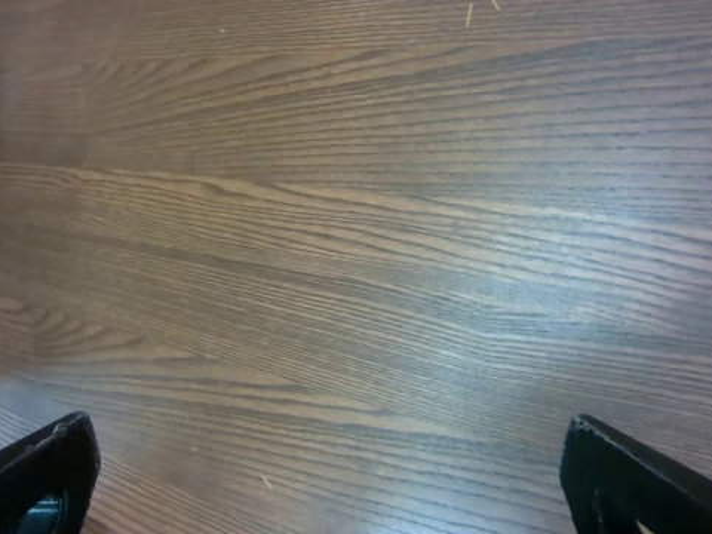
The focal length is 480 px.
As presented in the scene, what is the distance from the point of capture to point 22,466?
0.070m

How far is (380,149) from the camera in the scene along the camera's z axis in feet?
1.279

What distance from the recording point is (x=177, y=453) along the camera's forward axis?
0.428m

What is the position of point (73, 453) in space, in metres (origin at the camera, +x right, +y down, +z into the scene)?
(-0.051, 0.034, 0.084)

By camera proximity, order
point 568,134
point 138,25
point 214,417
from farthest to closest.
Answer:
point 138,25 → point 214,417 → point 568,134

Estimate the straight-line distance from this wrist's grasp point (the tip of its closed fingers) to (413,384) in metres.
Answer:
0.274

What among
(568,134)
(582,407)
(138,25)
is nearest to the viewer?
(582,407)

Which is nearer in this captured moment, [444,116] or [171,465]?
[444,116]

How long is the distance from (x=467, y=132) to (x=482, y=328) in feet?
0.478

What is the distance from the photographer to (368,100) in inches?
15.69

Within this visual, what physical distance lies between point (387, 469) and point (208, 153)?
32.2 cm

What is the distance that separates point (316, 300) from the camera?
395 millimetres

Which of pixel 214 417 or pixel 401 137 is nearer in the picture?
pixel 401 137

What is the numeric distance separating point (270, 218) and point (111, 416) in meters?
0.257

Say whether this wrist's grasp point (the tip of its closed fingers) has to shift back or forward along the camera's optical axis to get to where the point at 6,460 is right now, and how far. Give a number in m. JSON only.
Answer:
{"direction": "back", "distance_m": 0.026}

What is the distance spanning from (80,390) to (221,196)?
0.838 ft

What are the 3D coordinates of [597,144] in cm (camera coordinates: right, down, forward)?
(16.2, -8.3, 33.3)

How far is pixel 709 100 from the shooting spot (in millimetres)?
313

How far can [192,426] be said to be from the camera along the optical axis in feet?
1.398

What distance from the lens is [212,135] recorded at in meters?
0.454

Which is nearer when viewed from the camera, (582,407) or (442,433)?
(582,407)

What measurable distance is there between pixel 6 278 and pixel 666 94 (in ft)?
2.195

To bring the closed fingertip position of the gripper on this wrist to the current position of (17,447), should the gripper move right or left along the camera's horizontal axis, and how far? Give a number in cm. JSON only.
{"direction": "left", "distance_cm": 4.8}

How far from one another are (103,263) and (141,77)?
0.664 ft

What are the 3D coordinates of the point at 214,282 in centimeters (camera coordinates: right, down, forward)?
(-13.0, 1.4, 43.4)

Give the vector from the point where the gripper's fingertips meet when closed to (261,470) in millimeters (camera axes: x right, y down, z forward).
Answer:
(-73, 135, 301)

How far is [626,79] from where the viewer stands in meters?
0.331
